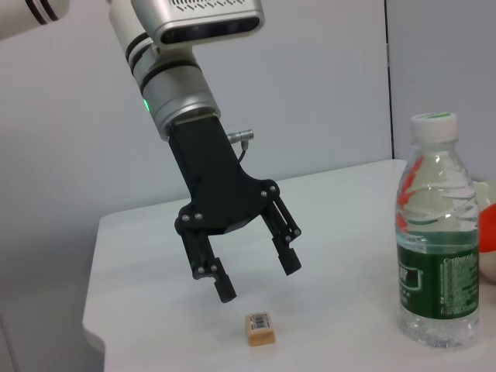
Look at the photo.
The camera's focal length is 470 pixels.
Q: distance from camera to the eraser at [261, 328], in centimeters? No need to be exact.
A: 41 centimeters
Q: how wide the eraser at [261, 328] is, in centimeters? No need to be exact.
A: 2 centimeters
